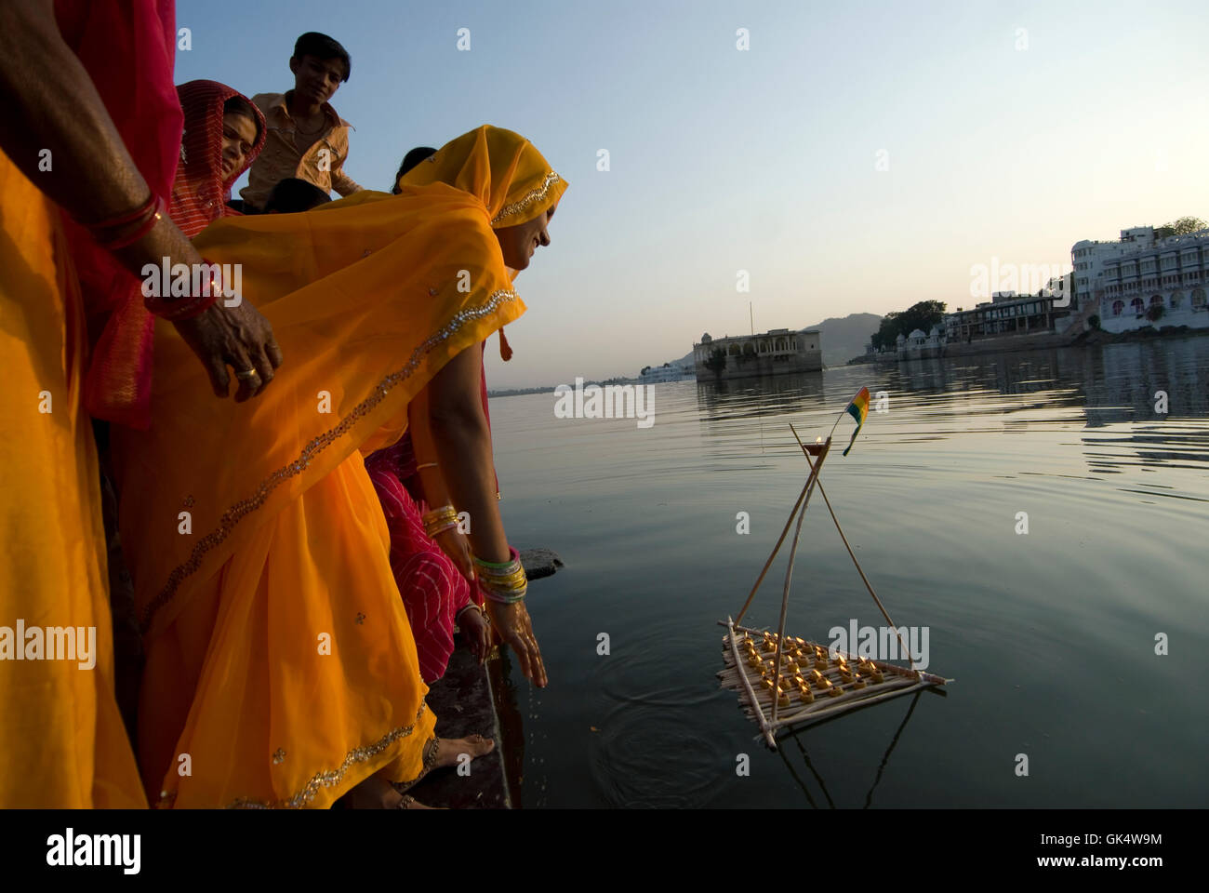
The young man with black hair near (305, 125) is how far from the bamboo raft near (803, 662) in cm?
About 264 cm, straight-line.
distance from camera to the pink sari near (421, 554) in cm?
The pink sari near (421, 554) sits about 191 cm away.
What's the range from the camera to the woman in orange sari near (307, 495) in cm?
Around 131 cm.
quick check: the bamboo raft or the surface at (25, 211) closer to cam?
The surface at (25, 211) is nearer the lens.
